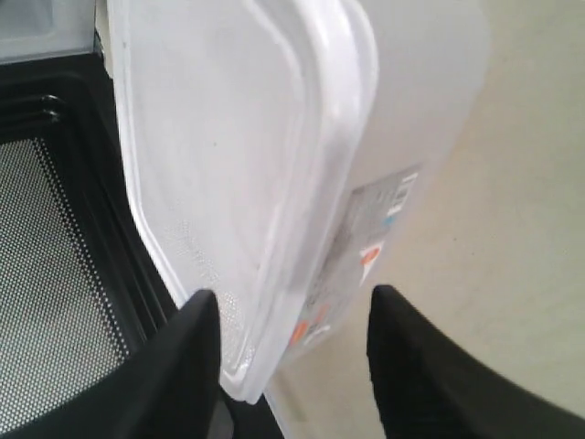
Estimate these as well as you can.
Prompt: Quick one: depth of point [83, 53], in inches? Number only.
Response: 15.2

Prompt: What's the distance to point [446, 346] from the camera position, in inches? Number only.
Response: 3.4

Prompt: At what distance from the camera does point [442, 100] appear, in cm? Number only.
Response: 14.1

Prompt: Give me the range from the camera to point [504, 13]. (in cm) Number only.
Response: 12.1

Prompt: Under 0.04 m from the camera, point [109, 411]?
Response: no

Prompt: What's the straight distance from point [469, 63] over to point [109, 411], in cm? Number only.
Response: 12.6

